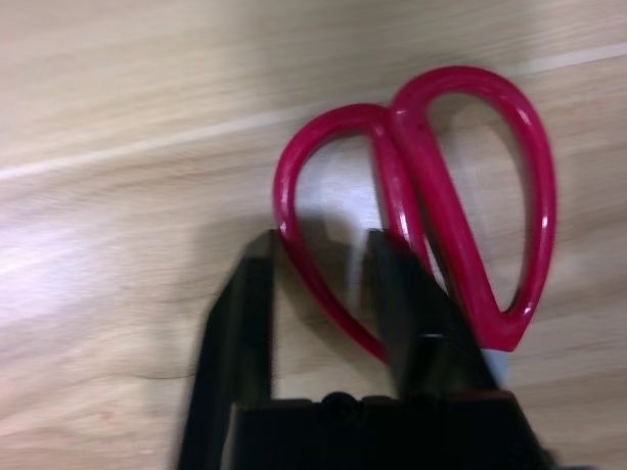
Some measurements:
In this picture, how far from the camera is the point at x=316, y=102? No need to be exact. 13 cm
Would the point at x=204, y=413 be more than 4 cm from the camera in this shot? Write 1 for yes and 0 for no. 1
Tell me the distance from the viewpoint to the point at x=269, y=41. No need to be exact. 13 cm
What depth would a depth sensor at the camera report for the point at x=526, y=358? No need to be exact. 14 cm
Measure the point at x=526, y=358 to the point at x=316, y=102, straight line. No need to be exact. 11 cm
The point at x=318, y=128 is how far from the point at x=269, y=41? No need to be exact. 3 cm
